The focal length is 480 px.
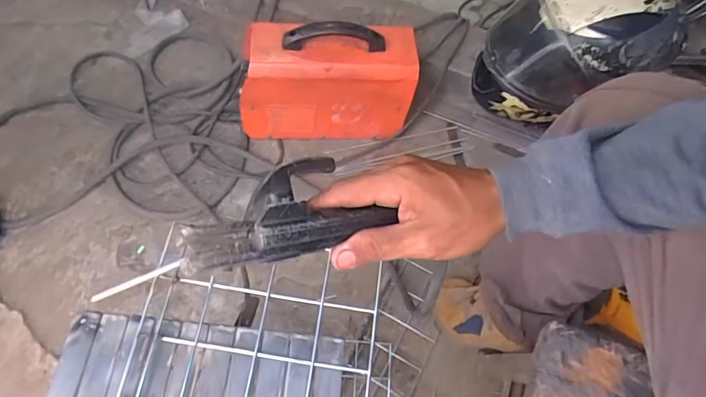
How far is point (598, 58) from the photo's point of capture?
78.6 centimetres

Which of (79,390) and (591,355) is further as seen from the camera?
(591,355)

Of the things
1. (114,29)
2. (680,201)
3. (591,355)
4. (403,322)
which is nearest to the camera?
(680,201)

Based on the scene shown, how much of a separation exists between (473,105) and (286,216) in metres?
0.86

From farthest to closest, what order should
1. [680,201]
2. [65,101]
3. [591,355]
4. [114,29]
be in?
[114,29], [65,101], [591,355], [680,201]

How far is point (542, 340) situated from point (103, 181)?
83.8 centimetres

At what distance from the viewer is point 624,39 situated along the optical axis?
2.520 ft

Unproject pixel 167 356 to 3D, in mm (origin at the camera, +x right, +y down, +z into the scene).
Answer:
(-168, 143, 423)

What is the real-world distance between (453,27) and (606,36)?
331 millimetres

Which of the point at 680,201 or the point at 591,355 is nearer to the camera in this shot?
the point at 680,201

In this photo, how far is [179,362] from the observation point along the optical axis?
1.391ft

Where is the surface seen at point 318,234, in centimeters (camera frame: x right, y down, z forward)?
(-2.3, 2.4, 31.4)

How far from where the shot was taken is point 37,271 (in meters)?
0.84

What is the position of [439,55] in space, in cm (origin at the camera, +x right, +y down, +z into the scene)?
(18.1, -30.3, 101.2)

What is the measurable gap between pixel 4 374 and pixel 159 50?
2.362 feet

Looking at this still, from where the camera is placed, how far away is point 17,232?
86.7cm

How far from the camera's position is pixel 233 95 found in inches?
41.02

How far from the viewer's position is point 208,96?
3.398 feet

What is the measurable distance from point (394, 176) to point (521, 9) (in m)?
0.74

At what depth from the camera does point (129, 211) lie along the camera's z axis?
901 mm

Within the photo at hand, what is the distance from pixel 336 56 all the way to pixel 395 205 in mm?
572

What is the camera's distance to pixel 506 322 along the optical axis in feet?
2.23

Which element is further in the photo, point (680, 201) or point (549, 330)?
point (549, 330)
